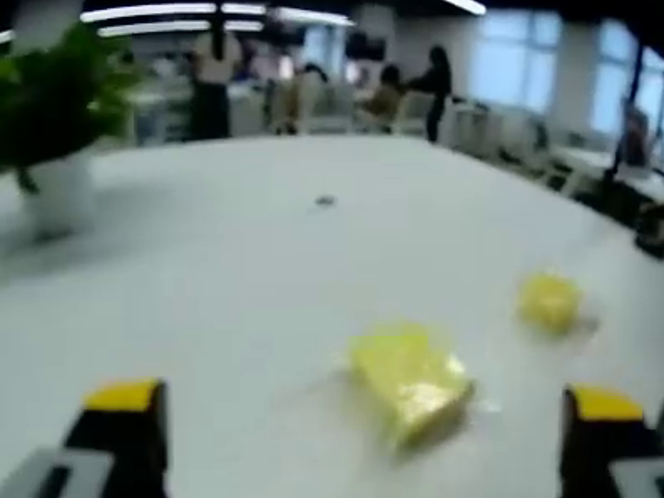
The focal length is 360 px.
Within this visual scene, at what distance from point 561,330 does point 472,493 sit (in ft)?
0.792

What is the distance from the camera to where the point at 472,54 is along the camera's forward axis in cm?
442.9

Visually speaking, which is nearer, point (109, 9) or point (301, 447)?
point (301, 447)

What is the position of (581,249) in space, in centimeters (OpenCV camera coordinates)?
(46.6, 1.0, 54.1)

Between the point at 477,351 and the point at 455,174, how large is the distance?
68.8 cm

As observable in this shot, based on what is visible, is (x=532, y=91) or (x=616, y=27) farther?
(x=532, y=91)

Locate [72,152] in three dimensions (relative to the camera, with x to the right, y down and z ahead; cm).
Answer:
(-38.2, -12.8, 39.3)

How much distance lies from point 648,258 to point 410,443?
696 mm

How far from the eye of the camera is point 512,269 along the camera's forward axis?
46.2cm

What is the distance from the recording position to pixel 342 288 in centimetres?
40.1

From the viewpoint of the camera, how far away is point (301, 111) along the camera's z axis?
2.606 m

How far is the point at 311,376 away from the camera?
28.3 centimetres

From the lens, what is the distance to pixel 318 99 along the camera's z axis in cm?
259.9

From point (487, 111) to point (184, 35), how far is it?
4.767 meters

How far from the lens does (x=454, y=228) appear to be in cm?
57.7

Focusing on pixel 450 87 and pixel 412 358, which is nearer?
pixel 412 358

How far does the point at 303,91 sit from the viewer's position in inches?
99.62

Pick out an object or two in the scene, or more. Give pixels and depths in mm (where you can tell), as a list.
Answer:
- smaller round yellow block [549,299]: 329 mm
- potted plant [42,122]
- white bench [248,256]: 444 mm
